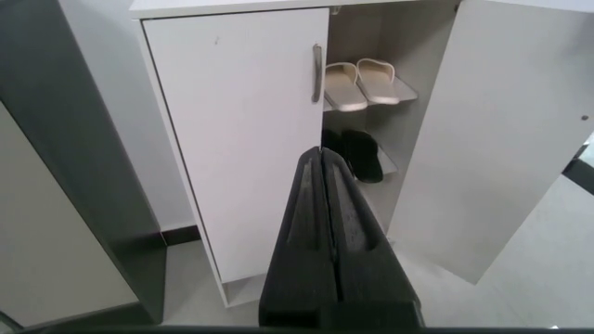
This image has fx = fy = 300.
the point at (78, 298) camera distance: 68.3 centimetres.
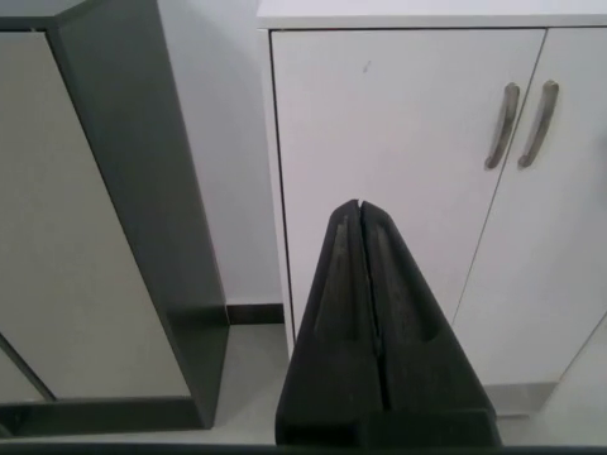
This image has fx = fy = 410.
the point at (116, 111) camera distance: 47.5 centimetres.
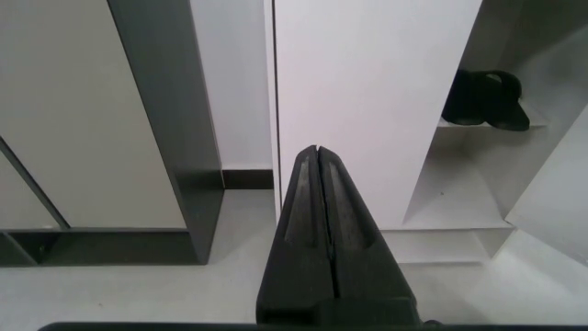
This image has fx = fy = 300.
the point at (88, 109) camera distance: 44.3 centimetres.
